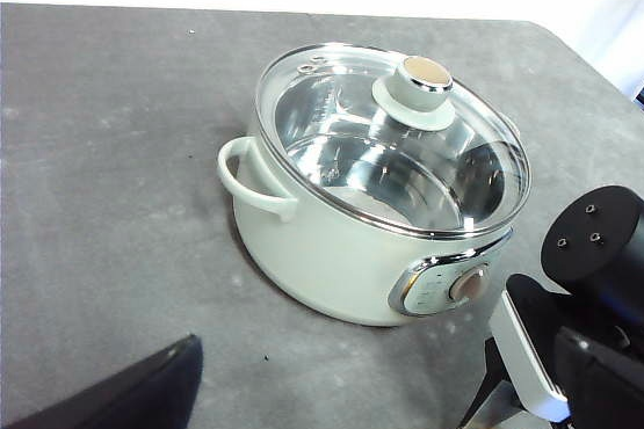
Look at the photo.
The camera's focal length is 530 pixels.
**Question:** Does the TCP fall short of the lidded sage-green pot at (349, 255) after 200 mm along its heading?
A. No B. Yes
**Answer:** B. Yes

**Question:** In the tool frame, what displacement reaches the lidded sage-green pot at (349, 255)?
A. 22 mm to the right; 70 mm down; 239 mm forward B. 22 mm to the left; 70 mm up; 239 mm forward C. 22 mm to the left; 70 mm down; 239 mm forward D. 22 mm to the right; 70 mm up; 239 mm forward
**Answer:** C. 22 mm to the left; 70 mm down; 239 mm forward

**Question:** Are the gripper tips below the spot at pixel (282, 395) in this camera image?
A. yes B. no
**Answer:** B. no

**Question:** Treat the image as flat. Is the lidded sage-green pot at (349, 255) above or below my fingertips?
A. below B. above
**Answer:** B. above

